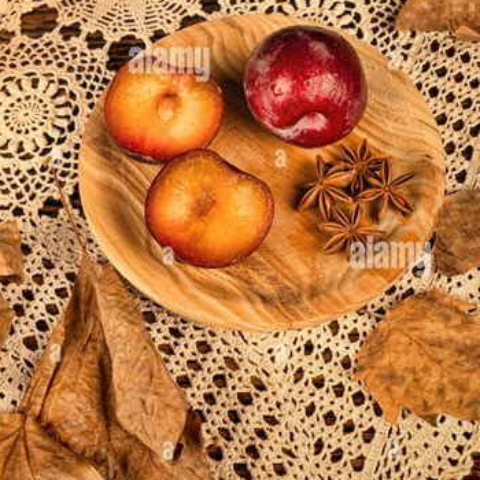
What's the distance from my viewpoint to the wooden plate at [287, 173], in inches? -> 28.4 inches
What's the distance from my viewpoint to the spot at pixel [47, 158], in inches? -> 30.1 inches
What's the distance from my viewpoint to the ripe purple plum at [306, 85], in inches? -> 27.3 inches
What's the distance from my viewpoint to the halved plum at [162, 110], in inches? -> 27.4 inches
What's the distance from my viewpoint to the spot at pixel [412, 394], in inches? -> 26.6 inches
